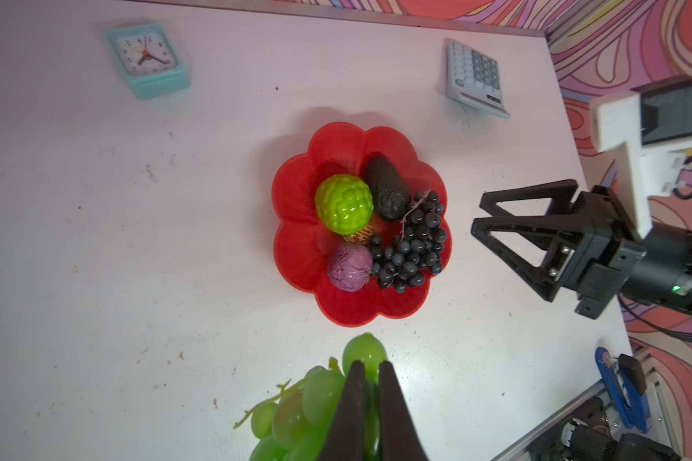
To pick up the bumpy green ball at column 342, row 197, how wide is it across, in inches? Somewhere near 2.9 in.
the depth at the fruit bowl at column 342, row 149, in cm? The fruit bowl at column 342, row 149 sits about 37.4 cm away.
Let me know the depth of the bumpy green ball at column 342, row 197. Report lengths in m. The camera is 0.326 m from the bumpy green ball at column 342, row 197.
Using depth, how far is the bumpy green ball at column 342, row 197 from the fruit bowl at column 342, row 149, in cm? About 8.3 cm.
